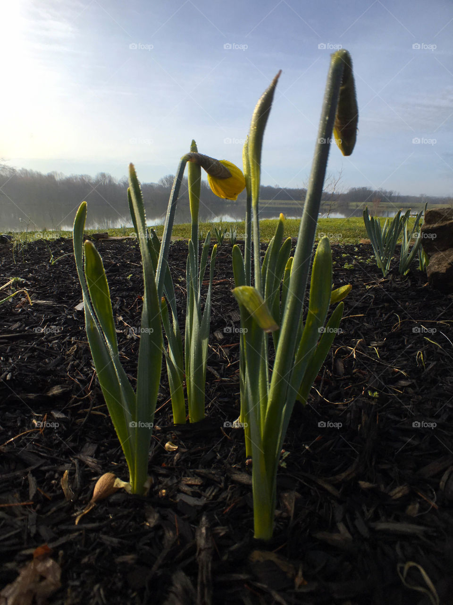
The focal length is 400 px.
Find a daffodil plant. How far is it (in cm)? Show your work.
Position in the image: (287, 297)
Edges: (258, 537), (334, 54)
Apparent span = √((334 - 258)² + (537 - 54)²) = 489 px
True span ≈ 27.4 cm
Distance = focal length · true span / apparent span = 400 · 27.4 / 489 = 22.4 cm
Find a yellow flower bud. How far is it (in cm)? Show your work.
Position in the image: (228, 183)
Edges: (218, 195), (239, 168)
Apparent span = √((239 - 218)² + (195 - 168)²) = 34 px
True span ≈ 2.2 cm
Distance = focal length · true span / apparent span = 400 · 2.2 / 34 = 25.9 cm
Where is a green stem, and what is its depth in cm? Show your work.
Position in the image: (297, 303)
Edges: (256, 535), (336, 60)
Apparent span = √((336 - 256)² + (535 - 60)²) = 482 px
True span ≈ 25.6 cm
Distance = focal length · true span / apparent span = 400 · 25.6 / 482 = 21.2 cm
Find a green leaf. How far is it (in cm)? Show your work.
Position in the image: (99, 294)
Edges: (88, 241), (114, 354)
Apparent span = √((114 - 88)² + (354 - 241)²) = 116 px
True span ≈ 7.2 cm
Distance = focal length · true span / apparent span = 400 · 7.2 / 116 = 24.8 cm
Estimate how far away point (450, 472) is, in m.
0.27
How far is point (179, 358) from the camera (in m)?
0.32
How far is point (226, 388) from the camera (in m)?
0.37
